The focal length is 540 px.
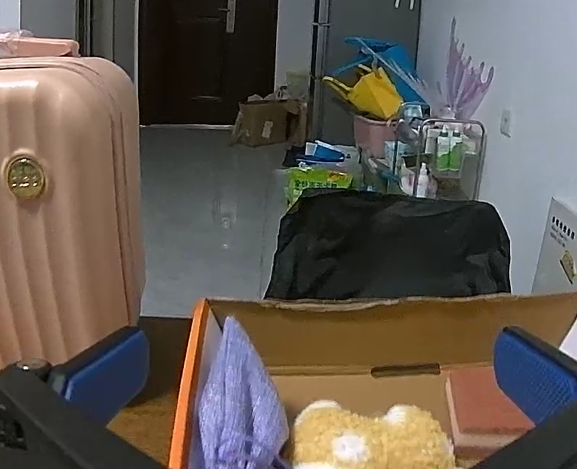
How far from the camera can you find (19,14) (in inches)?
85.02

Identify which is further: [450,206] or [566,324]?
[450,206]

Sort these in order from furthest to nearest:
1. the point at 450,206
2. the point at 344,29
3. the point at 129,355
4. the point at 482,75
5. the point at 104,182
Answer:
the point at 344,29, the point at 482,75, the point at 450,206, the point at 104,182, the point at 129,355

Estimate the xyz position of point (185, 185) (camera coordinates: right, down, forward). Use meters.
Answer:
(-0.619, -0.288, 3.226)

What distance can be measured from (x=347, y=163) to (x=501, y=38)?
1144 millimetres

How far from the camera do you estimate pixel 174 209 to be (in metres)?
2.854

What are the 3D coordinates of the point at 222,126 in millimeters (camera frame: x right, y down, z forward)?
(-574, -923, 4624)

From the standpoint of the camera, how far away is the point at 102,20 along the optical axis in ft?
11.277

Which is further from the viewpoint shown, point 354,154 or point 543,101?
point 354,154

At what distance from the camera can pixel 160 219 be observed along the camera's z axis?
2734 mm

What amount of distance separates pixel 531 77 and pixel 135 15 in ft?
11.723

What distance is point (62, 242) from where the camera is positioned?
314 mm

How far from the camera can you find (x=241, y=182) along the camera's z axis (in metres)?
3.348

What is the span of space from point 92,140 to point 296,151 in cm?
310.8

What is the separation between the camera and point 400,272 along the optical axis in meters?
1.152

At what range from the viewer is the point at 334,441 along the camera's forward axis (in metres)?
0.282

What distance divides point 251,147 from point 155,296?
220.8 centimetres

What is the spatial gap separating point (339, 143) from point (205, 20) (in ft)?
6.864

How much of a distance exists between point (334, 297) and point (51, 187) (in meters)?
0.891

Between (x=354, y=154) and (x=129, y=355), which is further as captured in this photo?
(x=354, y=154)

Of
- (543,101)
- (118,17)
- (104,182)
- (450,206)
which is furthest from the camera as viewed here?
(118,17)

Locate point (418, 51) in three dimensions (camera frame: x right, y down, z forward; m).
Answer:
(0.686, -0.969, 2.727)

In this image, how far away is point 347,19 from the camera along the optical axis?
2.674m
